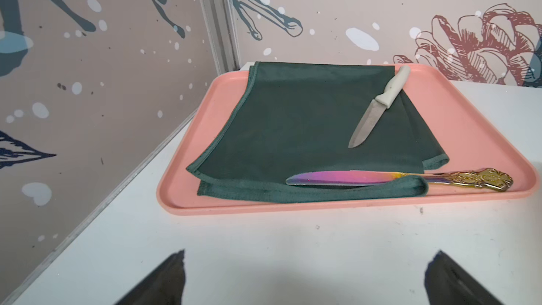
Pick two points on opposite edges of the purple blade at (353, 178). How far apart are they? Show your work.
Actual span ≈ 11.3 cm
Opposite edges: (288, 178), (398, 178)
Span in the image = 398 − 288 = 110 px
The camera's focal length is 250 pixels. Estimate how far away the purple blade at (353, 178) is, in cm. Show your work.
Depth = focal length × actual span / span in the image = 250 × 11.3 / 110 = 25.7 cm
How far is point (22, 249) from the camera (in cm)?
23.0
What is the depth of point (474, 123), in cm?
32.8
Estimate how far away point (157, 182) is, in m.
0.274
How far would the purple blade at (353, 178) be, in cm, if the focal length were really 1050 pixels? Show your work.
Depth = focal length × actual span / span in the image = 1050 × 11.3 / 110 = 107.9 cm
